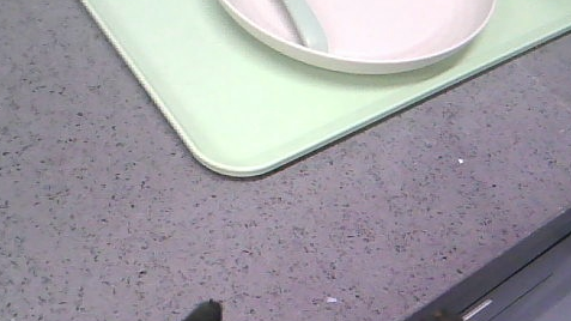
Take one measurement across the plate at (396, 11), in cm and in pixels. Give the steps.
True size ≈ 19.0 cm
Opposite edges: (228, 12), (492, 12)
Size in pixels = 492 − 228 = 264 px
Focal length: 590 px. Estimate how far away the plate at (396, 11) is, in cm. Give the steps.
Depth = focal length × true size ÷ size in pixels = 590 × 19.0 ÷ 264 = 42.5 cm
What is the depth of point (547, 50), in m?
0.46
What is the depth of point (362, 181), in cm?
36.6
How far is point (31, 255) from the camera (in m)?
0.31
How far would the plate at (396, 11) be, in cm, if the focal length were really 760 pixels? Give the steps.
Depth = focal length × true size ÷ size in pixels = 760 × 19.0 ÷ 264 = 54.7 cm
